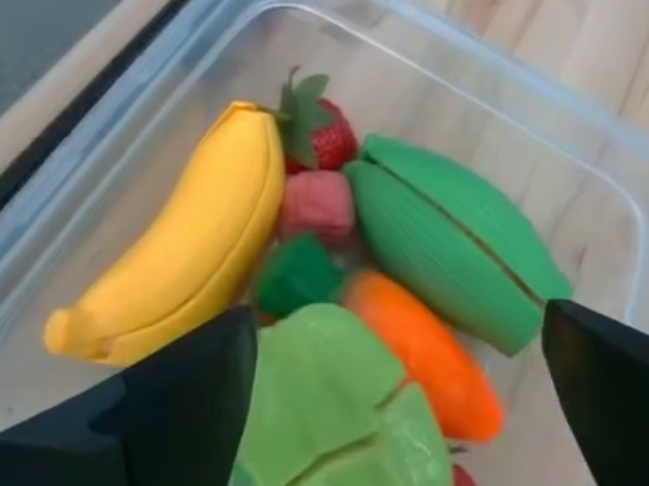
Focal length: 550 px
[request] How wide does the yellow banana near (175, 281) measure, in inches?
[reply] 1.3
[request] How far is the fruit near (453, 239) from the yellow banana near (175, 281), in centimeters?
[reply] 8.6
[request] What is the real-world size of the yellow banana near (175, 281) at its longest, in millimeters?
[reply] 87
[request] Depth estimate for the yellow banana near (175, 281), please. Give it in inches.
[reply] 6.3
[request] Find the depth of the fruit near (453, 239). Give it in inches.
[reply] 6.9
